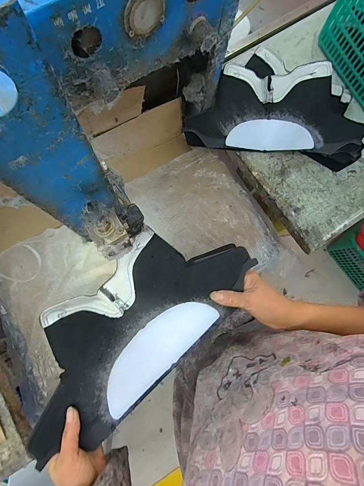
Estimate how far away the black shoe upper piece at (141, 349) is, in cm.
39.0
